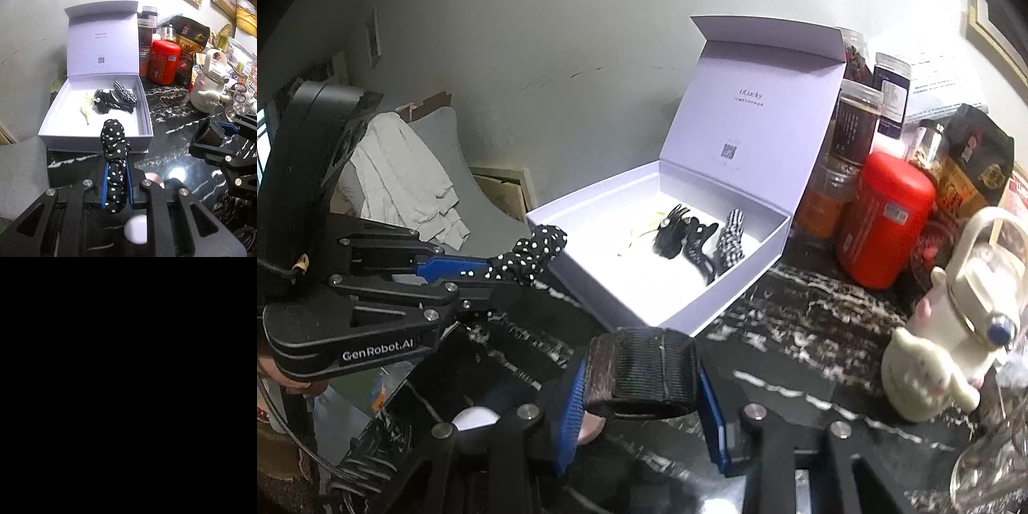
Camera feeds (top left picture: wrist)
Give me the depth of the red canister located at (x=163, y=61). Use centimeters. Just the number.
34.0

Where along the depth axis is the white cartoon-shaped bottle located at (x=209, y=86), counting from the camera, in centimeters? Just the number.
26.3

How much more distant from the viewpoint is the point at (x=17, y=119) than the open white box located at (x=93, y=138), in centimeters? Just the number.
26.7

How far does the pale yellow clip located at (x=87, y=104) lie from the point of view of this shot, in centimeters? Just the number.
31.1

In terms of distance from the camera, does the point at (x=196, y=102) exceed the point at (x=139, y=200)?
Yep

